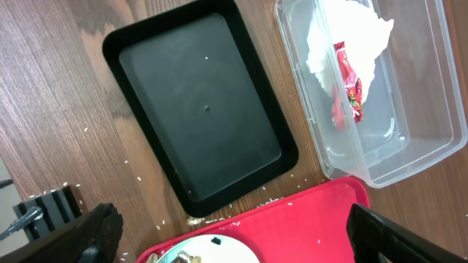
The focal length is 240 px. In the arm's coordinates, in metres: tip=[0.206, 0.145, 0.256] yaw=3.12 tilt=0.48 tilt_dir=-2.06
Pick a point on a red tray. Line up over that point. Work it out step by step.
Red tray: at (291, 230)
Where the gripper would land: (192, 148)
Gap right in the picture ≈ 0.166 m
Gap up in the picture ≈ -0.141 m
Picture right, in the arm's axes = (cos(yaw), sin(yaw)) = (cos(3.12), sin(3.12)) = (-1.000, 0.022)
Picture up, in the arm's axes = (-sin(yaw), cos(yaw)) = (-0.022, -1.000)
Move = gap right * picture right + gap up * picture up = 0.166 * (-1.000, 0.022) + (-0.141) * (-0.022, -1.000) = (-0.163, 0.145) m
Goal = tip + move = (0.206, 0.145) + (-0.163, 0.145) = (0.043, 0.290) m
Distance to move = sqrt((-0.163)^2 + 0.145^2) = 0.218 m
Already lined up (within 0.02 m)? 0.218 >= 0.02, so no
